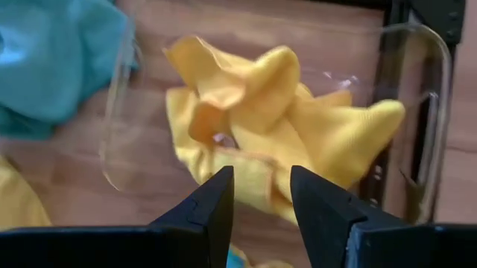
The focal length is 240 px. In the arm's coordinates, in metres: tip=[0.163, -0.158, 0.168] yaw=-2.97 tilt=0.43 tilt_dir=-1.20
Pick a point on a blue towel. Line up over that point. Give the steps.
Blue towel: pixel (62, 33)
Spot straight below the gripper: (265, 165)
Error right in the picture ~ -0.234 m
Error up in the picture ~ 0.145 m
Picture right, in the arm's axes = (cos(yaw), sin(yaw)) = (cos(-2.97), sin(-2.97)) = (-0.985, -0.171)
Picture up, in the arm's axes = (-sin(yaw), cos(yaw)) = (0.171, -0.985)
Move = error right * picture right + error up * picture up = -0.234 * (-0.985, -0.171) + 0.145 * (0.171, -0.985) = (0.255, -0.103) m
Goal = tip + move = (0.163, -0.158) + (0.255, -0.103) = (0.418, -0.261) m
Distance to move = sqrt(0.255**2 + (-0.103)**2) = 0.275 m
Lined up already (within 0.02 m)? 0.275 >= 0.02, so no
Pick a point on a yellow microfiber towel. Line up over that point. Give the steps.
Yellow microfiber towel: pixel (22, 211)
Spot straight below the gripper: (265, 165)
Error right in the picture ~ -0.275 m
Error up in the picture ~ -0.059 m
Picture right, in the arm's axes = (cos(yaw), sin(yaw)) = (cos(-2.97), sin(-2.97)) = (-0.985, -0.171)
Picture up, in the arm's axes = (-sin(yaw), cos(yaw)) = (0.171, -0.985)
Move = error right * picture right + error up * picture up = -0.275 * (-0.985, -0.171) + (-0.059) * (0.171, -0.985) = (0.261, 0.105) m
Goal = tip + move = (0.163, -0.158) + (0.261, 0.105) = (0.424, -0.053) m
Distance to move = sqrt(0.261**2 + 0.105**2) = 0.281 m
Lined up already (within 0.02 m)? 0.281 >= 0.02, so no
